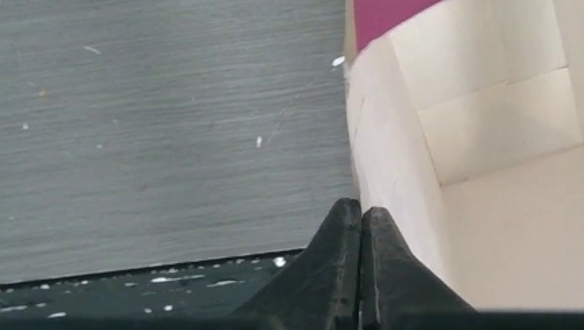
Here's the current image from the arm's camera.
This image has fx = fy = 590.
Which is more close to camera, point (272, 306) or point (0, 312)? point (272, 306)
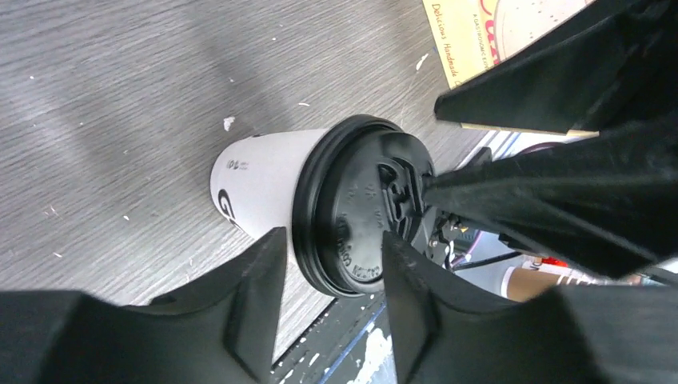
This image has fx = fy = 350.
Which is more close to camera, point (321, 114) or point (437, 314)? point (437, 314)
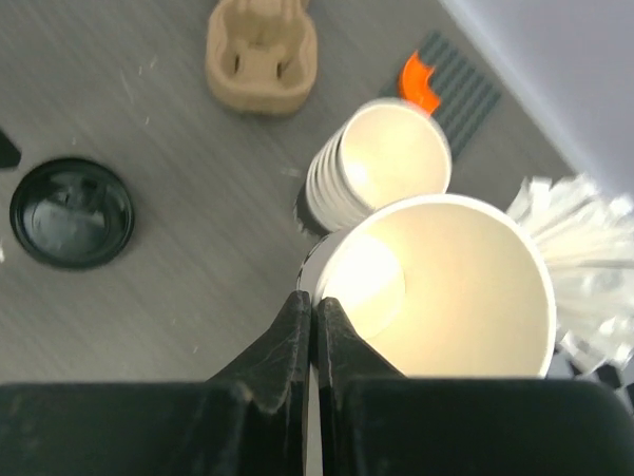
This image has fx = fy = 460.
Which is more close to camera, point (507, 201) or point (41, 97)? point (41, 97)
